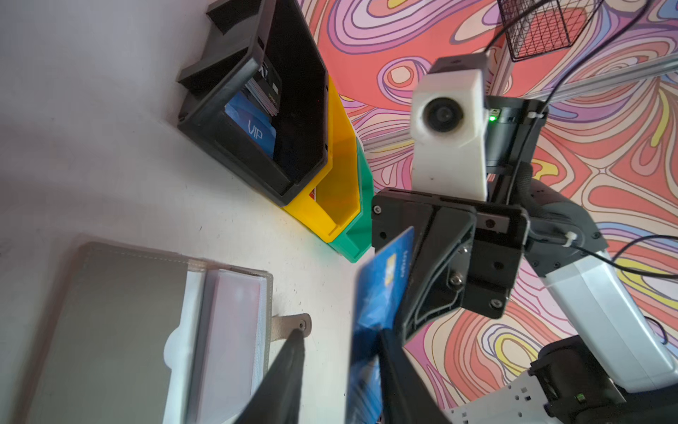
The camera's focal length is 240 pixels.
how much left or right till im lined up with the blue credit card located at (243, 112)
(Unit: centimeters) Should be 9.1 centimeters to the left.
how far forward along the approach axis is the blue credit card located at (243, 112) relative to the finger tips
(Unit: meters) Around 0.184 meters to go.
